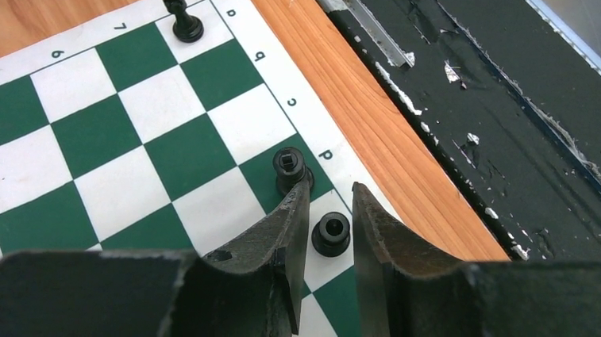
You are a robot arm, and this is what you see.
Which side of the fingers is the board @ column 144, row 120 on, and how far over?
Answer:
10.3 cm left.
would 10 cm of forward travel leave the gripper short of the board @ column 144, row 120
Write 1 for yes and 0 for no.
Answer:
0
